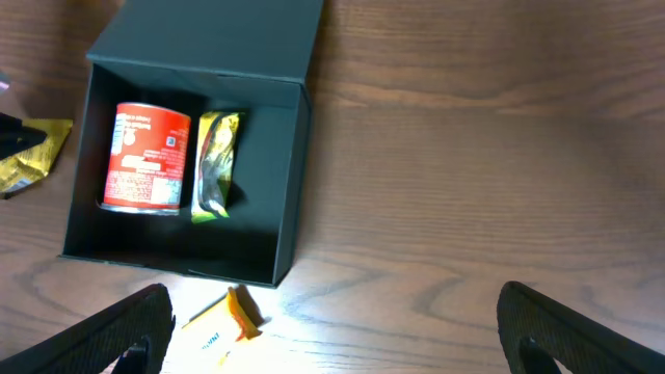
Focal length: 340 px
If objects are stored in an array ordered by image column, with index 0 at the left, which gets the last index: the yellow-green snack packet at pixel (218, 123) or the yellow wrapper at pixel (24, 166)?
[A] the yellow wrapper [B] the yellow-green snack packet
-> [B] the yellow-green snack packet
If a scanner moves across this frame right to left, which of the yellow wrapper or the yellow-green snack packet at pixel (218, 123) gets scanned earlier?
[A] the yellow-green snack packet [B] the yellow wrapper
-> [A] the yellow-green snack packet
